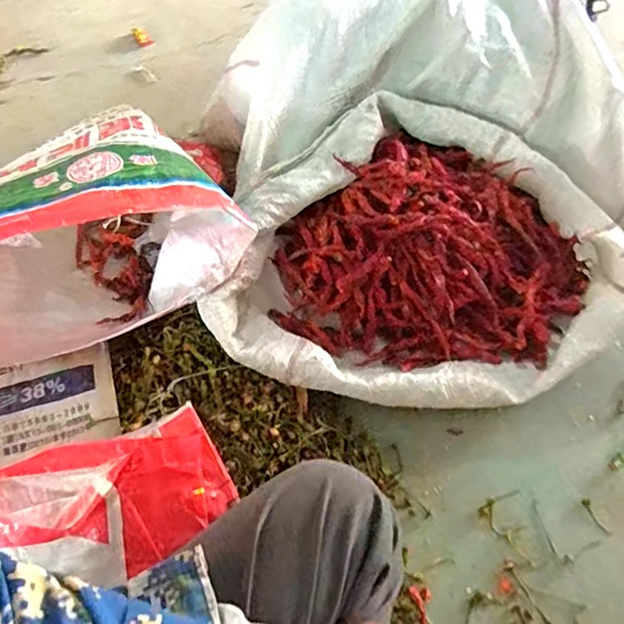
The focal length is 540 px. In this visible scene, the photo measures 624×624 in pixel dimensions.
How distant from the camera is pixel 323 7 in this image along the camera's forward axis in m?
0.801

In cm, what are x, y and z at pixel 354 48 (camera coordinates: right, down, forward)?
(6.3, -40.1, 79.9)

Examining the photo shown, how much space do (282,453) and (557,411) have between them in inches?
13.22

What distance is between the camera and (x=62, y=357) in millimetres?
666

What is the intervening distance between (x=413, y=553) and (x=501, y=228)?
0.422 meters

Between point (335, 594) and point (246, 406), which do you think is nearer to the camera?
point (335, 594)

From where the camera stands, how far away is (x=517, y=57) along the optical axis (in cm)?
80.0

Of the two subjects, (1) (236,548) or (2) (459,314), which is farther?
(2) (459,314)

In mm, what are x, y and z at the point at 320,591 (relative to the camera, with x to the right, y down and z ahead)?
(5, 212, 429)

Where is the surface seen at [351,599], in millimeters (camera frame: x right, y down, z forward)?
(29, 220, 435)

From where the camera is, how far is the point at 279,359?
2.128 ft

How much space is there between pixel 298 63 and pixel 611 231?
48.1 centimetres

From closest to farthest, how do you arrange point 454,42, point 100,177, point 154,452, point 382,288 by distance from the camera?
point 154,452 → point 100,177 → point 382,288 → point 454,42

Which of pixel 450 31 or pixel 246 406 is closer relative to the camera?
pixel 246 406

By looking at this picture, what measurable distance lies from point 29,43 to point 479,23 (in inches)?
52.77

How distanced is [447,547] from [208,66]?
133.7 centimetres

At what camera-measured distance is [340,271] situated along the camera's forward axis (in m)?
0.718

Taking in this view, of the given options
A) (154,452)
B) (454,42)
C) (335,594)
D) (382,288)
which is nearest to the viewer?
(335,594)

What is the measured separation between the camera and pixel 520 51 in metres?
0.801

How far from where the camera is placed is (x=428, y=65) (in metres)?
0.813

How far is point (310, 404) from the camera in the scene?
2.225 feet

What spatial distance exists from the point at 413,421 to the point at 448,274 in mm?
190

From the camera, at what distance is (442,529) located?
0.608 metres
